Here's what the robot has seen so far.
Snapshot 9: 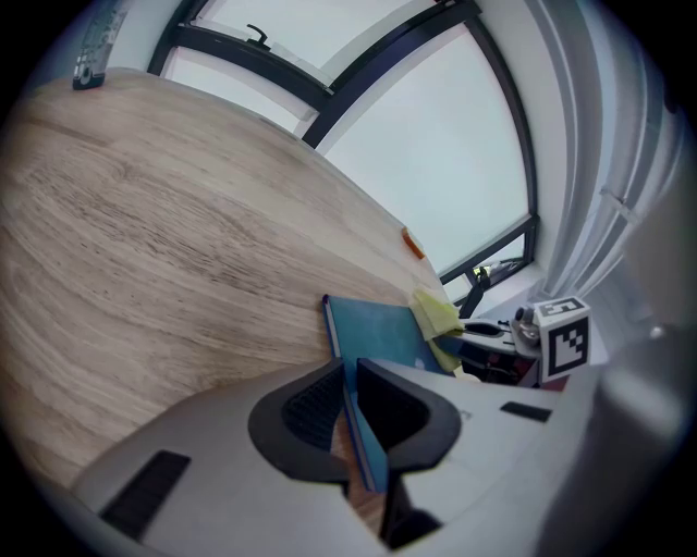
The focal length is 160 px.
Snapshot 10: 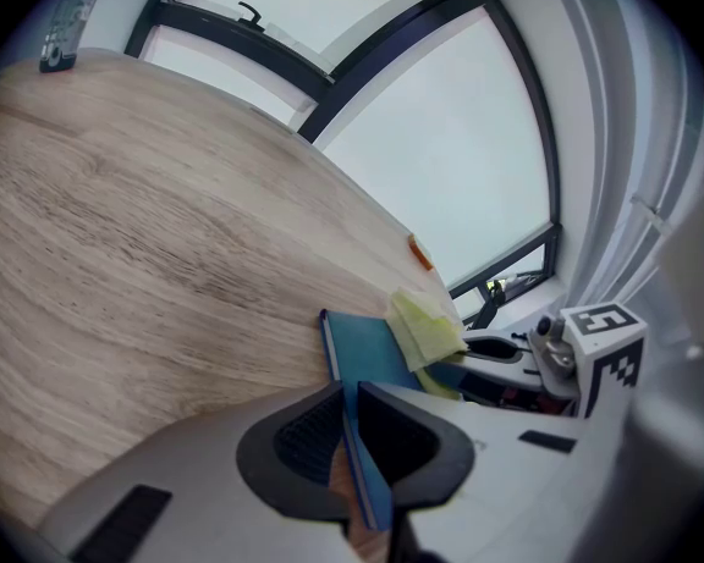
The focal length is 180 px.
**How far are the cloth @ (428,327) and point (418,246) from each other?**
0.418 m

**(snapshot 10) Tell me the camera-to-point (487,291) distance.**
1.567 m

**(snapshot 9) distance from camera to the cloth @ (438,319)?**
0.186 m

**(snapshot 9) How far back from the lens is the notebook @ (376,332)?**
0.142 m

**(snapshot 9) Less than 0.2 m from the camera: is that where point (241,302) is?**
yes

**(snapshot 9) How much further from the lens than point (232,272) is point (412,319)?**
0.112 m

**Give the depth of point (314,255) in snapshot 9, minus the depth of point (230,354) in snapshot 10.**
0.083 m

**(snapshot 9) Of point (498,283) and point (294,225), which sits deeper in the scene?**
point (498,283)

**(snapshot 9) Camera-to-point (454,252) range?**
1.384 m

